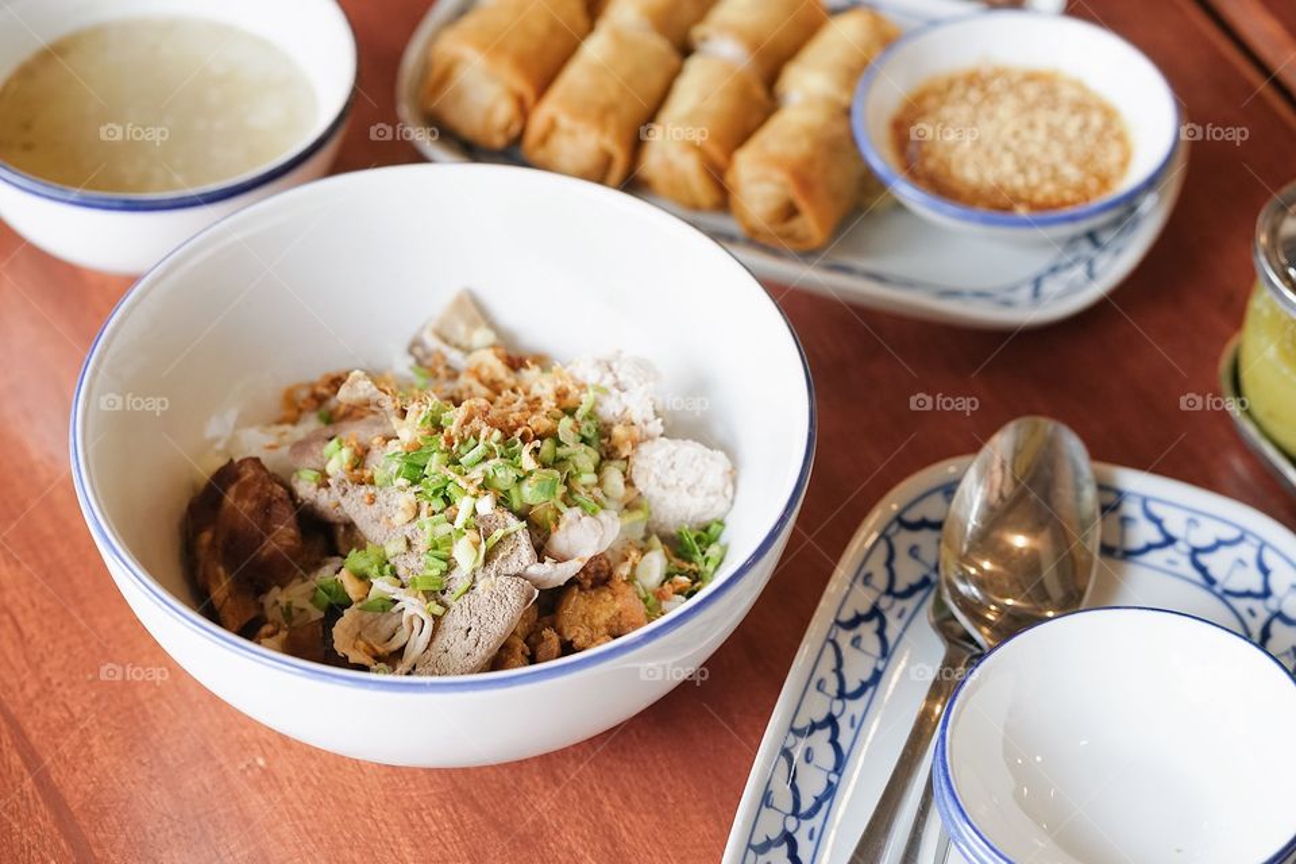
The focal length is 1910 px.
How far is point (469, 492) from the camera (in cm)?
39.8
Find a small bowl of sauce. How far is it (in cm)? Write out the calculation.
Position in the image: (1017, 124)
Endpoints: (852, 116), (1179, 135)
Apparent span = sqrt((1179 - 852)**2 + (135 - 116)**2) = 328 px
Actual span ~ 9.1 cm
Depth = focal length * actual span / apparent span = 1910 * 9.1 / 328 = 53.0 cm
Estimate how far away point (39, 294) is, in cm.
49.2
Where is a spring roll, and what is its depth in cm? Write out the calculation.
Position in the image: (601, 104)
Endpoints: (551, 169), (656, 34)
Apparent span = sqrt((656 - 551)**2 + (169 - 34)**2) = 171 px
Actual span ~ 4.8 cm
Depth = focal length * actual span / apparent span = 1910 * 4.8 / 171 = 53.6 cm
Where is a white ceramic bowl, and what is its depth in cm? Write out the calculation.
Position in the image: (369, 316)
Endpoints: (72, 440), (806, 397)
Apparent span = sqrt((806 - 72)**2 + (440 - 397)**2) = 735 px
Actual span ~ 16.6 cm
Depth = focal length * actual span / apparent span = 1910 * 16.6 / 735 = 43.1 cm
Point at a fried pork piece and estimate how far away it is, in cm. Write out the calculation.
Position in the image: (246, 542)
Endpoints: (243, 631), (249, 458)
Apparent span = sqrt((249 - 243)**2 + (631 - 458)**2) = 173 px
Actual span ~ 3.7 cm
Depth = focal length * actual span / apparent span = 1910 * 3.7 / 173 = 40.8 cm
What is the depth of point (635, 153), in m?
0.540
